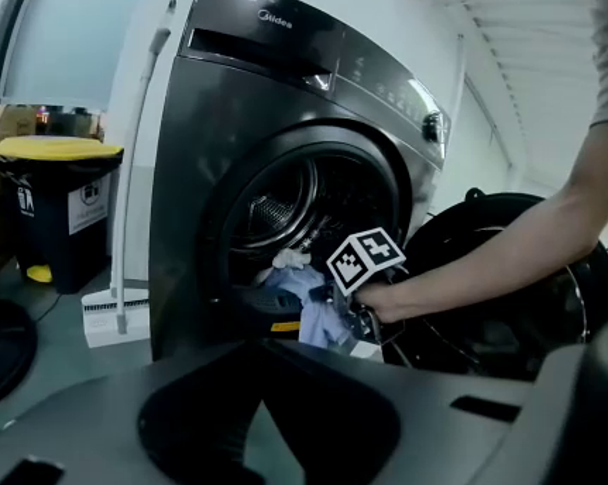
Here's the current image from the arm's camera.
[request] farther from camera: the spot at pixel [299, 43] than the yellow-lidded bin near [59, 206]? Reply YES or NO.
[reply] NO.
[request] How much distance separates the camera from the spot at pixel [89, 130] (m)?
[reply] Depth: 0.777 m.
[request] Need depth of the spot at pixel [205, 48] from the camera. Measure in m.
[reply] Depth: 0.173 m.
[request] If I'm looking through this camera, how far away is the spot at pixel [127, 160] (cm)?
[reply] Estimated at 34.8 cm.
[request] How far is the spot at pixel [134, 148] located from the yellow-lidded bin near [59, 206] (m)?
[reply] My estimate is 0.387 m.
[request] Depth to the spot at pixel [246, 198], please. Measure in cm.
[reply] 28.7 cm or so.
